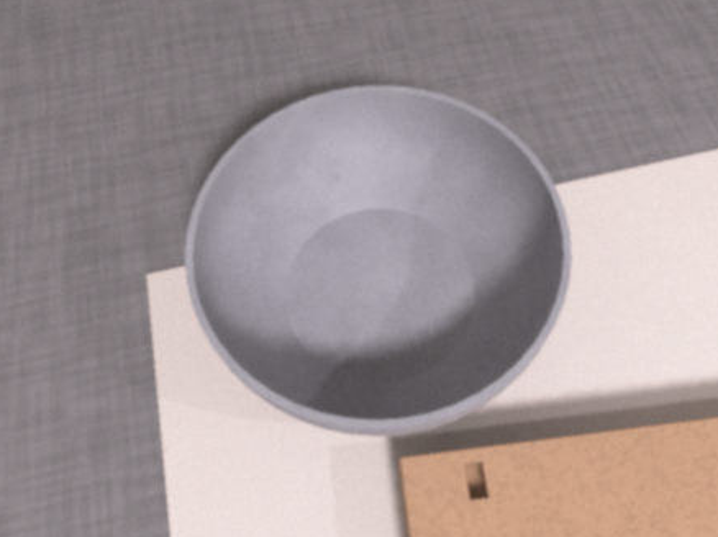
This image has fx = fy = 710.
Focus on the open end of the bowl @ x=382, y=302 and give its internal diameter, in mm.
150
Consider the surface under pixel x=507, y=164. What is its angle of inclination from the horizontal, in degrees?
80
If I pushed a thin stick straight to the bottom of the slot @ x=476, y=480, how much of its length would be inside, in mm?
9
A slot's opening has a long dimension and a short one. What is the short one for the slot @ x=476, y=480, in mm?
7
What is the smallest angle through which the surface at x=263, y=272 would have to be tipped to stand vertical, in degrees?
49
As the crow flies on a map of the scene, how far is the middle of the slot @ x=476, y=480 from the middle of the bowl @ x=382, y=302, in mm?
98
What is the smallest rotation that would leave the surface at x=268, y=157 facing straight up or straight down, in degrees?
77
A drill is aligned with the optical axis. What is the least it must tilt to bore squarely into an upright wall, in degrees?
64
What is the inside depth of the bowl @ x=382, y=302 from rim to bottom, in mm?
55
